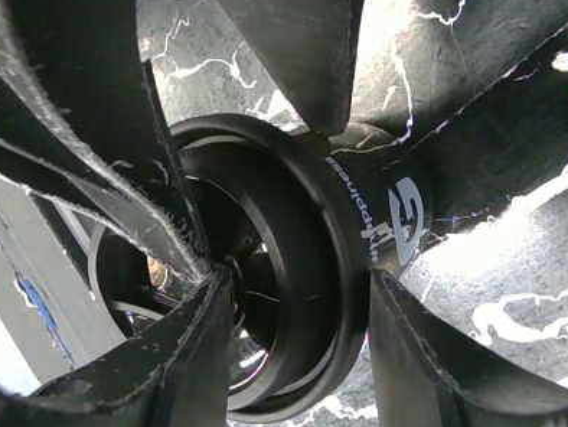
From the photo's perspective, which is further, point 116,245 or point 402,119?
point 402,119

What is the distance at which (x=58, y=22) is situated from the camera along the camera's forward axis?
0.062 meters

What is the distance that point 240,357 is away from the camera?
14.8 cm

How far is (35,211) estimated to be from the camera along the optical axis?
386mm

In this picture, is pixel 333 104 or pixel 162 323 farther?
pixel 333 104

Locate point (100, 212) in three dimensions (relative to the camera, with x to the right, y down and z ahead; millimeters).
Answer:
(-43, 0, 135)

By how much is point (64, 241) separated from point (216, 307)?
0.974 feet

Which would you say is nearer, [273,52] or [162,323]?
[162,323]

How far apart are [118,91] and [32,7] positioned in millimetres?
26

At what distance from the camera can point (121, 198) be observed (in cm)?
11.9

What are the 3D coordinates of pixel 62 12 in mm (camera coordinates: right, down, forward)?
(-24, -22, 62)

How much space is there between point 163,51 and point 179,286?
0.164 meters

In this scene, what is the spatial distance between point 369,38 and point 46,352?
0.337 m

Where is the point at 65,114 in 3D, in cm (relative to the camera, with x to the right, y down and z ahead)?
(-2.9, -1.3, 7.7)

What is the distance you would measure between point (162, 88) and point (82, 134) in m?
0.219

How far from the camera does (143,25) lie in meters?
0.288

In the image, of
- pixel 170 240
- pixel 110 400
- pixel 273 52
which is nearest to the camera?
pixel 110 400

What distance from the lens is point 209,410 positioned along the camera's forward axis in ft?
0.344

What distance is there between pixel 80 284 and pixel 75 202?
0.264 meters

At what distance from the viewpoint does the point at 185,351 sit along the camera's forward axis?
3.60 inches

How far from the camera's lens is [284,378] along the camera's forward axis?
14.2cm

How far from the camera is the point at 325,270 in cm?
13.8

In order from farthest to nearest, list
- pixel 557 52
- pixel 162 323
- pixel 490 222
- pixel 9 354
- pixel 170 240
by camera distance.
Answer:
pixel 9 354
pixel 490 222
pixel 557 52
pixel 170 240
pixel 162 323
